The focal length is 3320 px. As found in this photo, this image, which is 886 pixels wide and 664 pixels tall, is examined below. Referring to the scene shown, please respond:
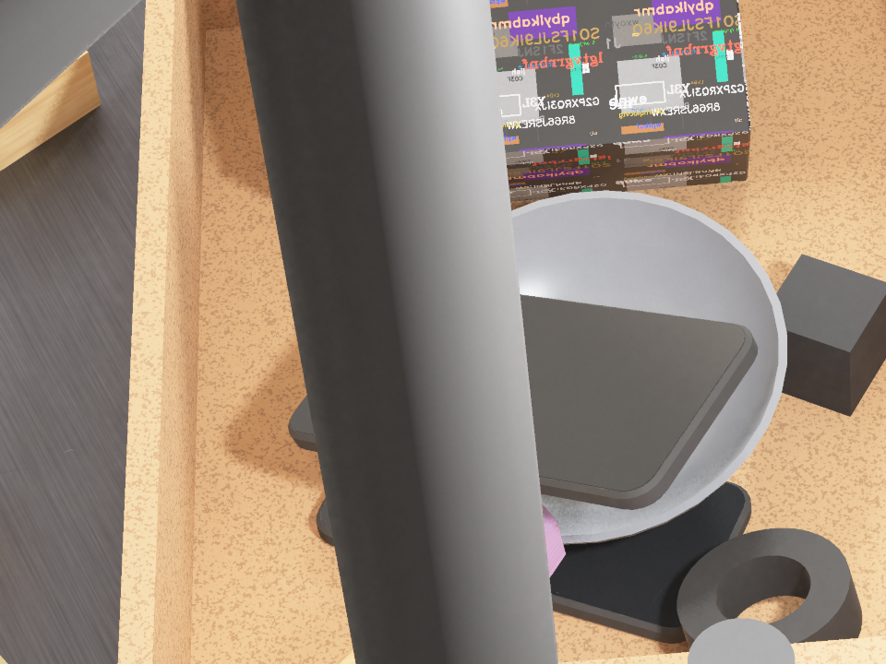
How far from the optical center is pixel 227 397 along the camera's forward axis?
120.7 cm

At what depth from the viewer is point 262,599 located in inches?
45.04

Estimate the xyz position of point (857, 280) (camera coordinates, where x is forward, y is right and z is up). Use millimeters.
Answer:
(1168, 146, 18)

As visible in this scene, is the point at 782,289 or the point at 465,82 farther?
the point at 782,289

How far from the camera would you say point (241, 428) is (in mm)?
1196

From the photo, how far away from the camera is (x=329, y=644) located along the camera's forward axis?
1.129 m

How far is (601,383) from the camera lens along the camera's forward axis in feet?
3.527

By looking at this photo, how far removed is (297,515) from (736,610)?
16.3 cm

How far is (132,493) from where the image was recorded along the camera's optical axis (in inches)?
42.81

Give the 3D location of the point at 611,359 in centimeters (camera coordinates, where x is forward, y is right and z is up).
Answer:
(108.2, 5.5, -0.9)

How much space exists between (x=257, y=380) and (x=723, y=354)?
218 mm

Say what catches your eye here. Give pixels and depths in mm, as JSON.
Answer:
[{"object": "cube", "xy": [832, 333], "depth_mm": 1153}]

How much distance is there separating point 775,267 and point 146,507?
0.272 m

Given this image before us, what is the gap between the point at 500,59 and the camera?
120.2 cm

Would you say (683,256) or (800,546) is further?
(683,256)

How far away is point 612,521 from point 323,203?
22.55 inches

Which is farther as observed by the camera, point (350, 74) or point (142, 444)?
point (142, 444)

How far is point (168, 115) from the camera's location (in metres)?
1.203
